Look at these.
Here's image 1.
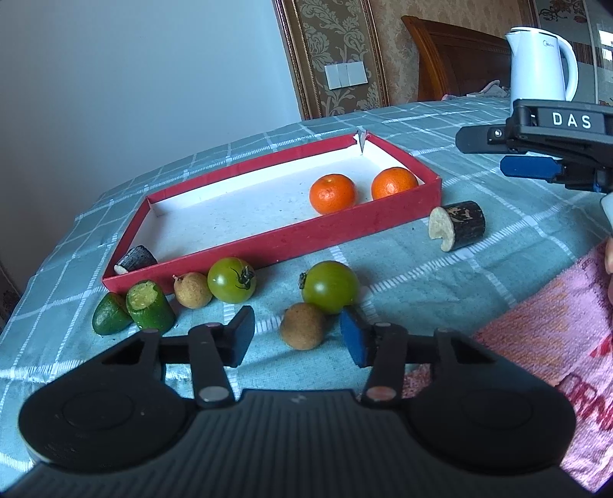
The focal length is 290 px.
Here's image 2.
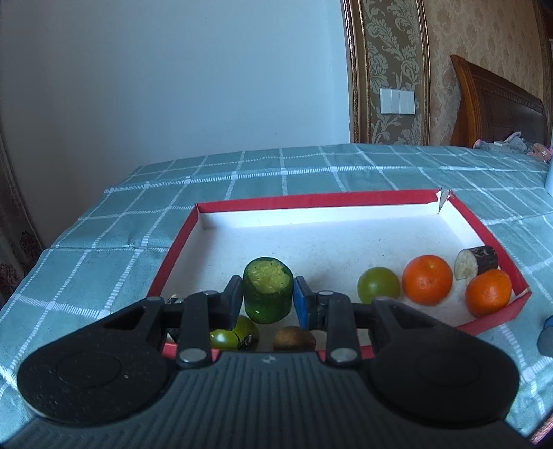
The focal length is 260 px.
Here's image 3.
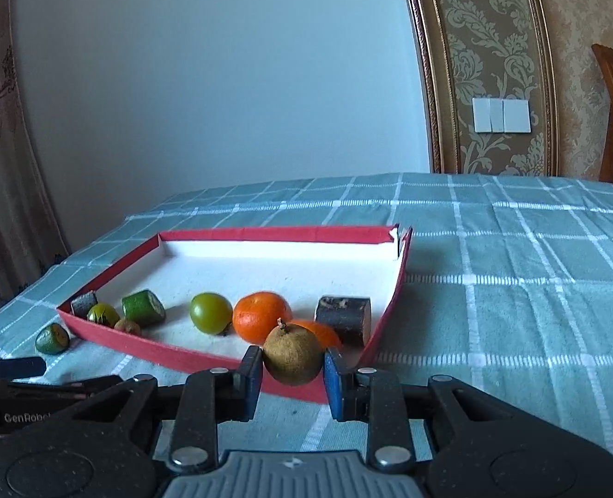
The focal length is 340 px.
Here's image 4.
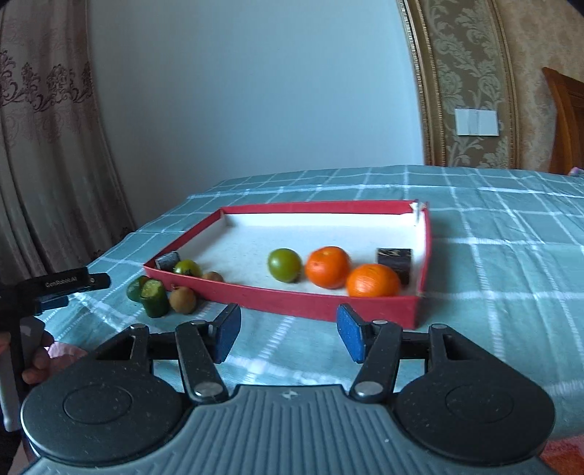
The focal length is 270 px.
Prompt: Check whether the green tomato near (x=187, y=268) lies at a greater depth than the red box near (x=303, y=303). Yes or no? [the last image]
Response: Yes

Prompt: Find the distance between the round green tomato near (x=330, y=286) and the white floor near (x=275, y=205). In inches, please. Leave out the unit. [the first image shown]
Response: 6.7

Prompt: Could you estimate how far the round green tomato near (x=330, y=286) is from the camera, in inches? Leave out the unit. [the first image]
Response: 6.4

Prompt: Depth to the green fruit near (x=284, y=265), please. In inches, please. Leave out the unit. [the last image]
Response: 10.7

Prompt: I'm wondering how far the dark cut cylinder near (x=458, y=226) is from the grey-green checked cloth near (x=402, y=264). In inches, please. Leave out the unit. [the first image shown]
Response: 2.0

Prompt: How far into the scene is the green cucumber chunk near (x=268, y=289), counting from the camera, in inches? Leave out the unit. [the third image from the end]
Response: 5.3

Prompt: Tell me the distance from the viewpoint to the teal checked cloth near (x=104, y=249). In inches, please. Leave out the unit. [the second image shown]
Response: 11.4

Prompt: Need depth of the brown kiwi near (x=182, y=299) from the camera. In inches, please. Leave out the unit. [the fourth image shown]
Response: 10.3

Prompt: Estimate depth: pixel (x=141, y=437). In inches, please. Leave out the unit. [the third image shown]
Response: 2.5

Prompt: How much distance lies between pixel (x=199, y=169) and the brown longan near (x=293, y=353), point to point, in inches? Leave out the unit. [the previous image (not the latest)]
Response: 35.5

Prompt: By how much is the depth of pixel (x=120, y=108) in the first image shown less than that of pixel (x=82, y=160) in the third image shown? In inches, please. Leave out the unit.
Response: 10.2

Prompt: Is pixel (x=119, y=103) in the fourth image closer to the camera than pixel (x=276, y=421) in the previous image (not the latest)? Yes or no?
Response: No

